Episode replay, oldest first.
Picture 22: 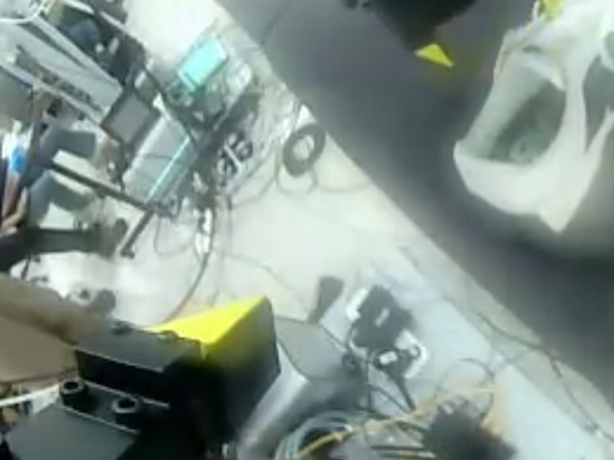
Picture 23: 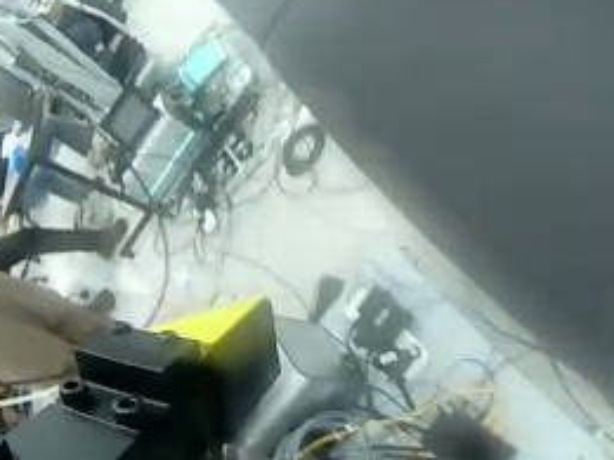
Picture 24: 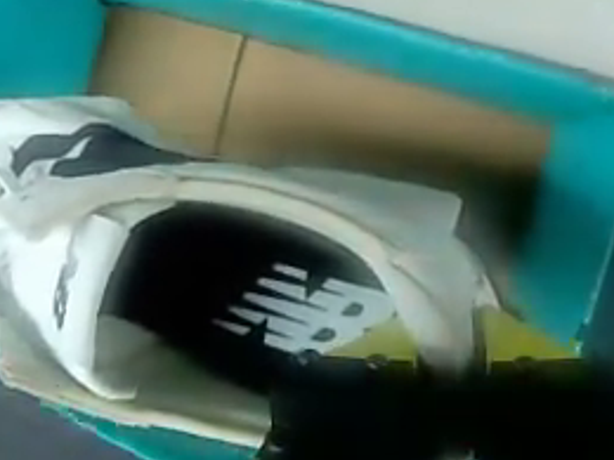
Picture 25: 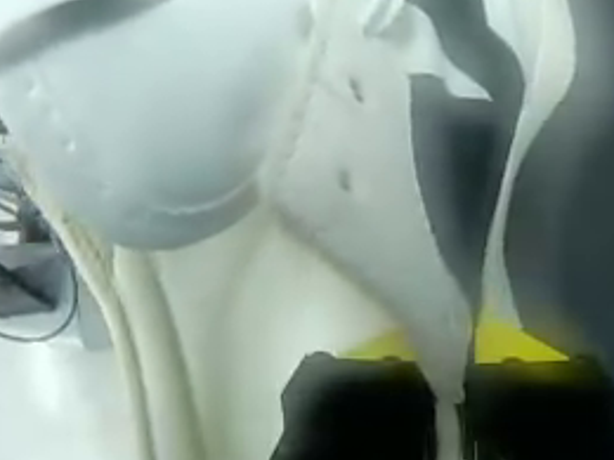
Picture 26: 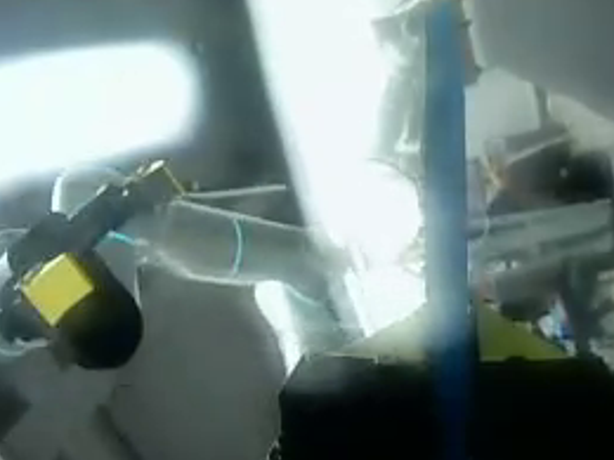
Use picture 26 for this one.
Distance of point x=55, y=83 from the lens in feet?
9.1 ft.
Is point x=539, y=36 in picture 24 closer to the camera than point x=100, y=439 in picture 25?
Yes.
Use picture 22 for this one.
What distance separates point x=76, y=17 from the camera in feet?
12.7 ft.
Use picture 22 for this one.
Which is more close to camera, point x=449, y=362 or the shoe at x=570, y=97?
The shoe at x=570, y=97.
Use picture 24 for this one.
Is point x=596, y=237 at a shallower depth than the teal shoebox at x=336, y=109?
Yes.
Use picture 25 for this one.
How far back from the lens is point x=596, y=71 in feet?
0.7 ft.
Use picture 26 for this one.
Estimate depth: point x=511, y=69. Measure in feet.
5.9 ft.
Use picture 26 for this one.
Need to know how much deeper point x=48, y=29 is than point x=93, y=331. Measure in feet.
7.8 ft.
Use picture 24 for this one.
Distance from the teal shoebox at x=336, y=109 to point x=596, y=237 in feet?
0.7 ft.
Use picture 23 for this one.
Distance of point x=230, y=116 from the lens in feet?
7.1 ft.
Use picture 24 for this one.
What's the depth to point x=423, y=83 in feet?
1.1 ft.
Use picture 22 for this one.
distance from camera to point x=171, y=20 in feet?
11.1 ft.
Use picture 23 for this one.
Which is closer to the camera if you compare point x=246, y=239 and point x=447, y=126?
Point x=447, y=126.
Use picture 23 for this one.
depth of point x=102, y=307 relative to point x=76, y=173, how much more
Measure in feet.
1.9 ft.
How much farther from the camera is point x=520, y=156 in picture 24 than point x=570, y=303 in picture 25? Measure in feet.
0.4 ft.
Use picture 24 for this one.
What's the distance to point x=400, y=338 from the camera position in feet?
0.4 ft.
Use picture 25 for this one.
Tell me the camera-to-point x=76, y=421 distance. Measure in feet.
4.5 ft.
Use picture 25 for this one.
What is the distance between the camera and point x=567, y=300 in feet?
0.8 ft.
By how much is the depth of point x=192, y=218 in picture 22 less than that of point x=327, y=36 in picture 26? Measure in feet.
6.9 ft.
